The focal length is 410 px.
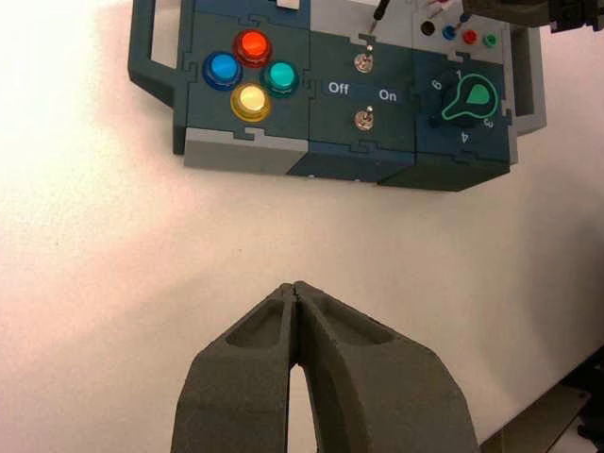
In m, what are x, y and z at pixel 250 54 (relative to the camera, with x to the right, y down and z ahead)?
(-0.042, -0.138, 0.326)

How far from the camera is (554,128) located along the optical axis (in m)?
0.536

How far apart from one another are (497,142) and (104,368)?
1.357ft

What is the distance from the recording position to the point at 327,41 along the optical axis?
1.174 ft

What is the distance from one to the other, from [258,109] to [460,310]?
30.9 centimetres

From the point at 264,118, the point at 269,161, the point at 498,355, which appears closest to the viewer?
the point at 264,118

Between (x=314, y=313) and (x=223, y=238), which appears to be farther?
(x=223, y=238)

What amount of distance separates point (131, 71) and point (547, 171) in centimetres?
48.6

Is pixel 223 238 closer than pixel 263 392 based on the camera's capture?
No

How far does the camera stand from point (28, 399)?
0.323 metres

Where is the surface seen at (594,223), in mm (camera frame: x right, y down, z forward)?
(360, -4, 534)

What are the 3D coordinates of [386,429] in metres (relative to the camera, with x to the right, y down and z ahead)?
(0.014, 0.035, 0.070)

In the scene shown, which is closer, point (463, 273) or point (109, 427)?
point (109, 427)

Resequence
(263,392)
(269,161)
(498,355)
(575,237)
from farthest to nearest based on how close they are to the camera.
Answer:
(575,237), (498,355), (269,161), (263,392)

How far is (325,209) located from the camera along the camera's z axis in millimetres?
428

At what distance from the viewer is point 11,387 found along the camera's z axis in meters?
0.320

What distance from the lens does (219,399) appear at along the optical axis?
0.228ft

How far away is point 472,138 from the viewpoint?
389 millimetres

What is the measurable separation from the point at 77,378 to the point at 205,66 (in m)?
0.285

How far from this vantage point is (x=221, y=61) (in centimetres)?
31.7

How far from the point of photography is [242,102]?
1.043 feet

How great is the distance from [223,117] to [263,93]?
0.038 m

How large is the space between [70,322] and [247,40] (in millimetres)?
283
